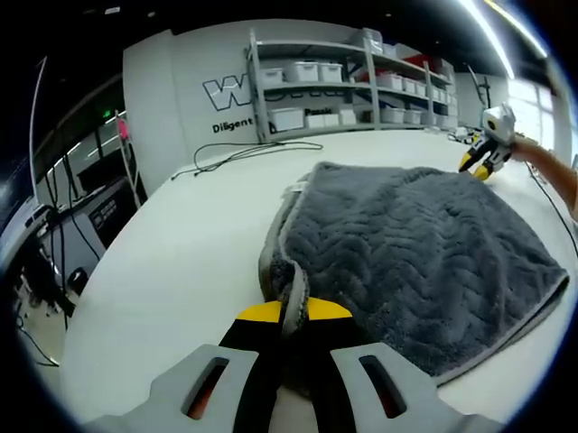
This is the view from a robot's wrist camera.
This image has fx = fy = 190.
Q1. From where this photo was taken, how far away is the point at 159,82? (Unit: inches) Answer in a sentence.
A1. The point at 159,82 appears at a camera distance of 58.8 in.

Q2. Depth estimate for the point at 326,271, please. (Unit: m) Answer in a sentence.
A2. The point at 326,271 appears at a camera distance of 0.139 m.

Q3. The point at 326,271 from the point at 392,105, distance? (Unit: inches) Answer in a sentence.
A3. From the point at 326,271 to the point at 392,105 it is 157.4 in.

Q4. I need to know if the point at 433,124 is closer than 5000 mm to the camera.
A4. Yes.

